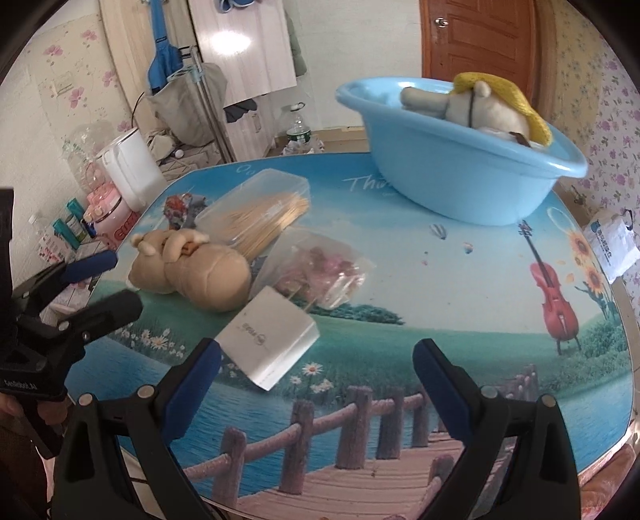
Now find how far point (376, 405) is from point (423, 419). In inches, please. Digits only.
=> 1.1
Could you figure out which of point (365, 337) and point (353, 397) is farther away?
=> point (365, 337)
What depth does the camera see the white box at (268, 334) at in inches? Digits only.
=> 4.6
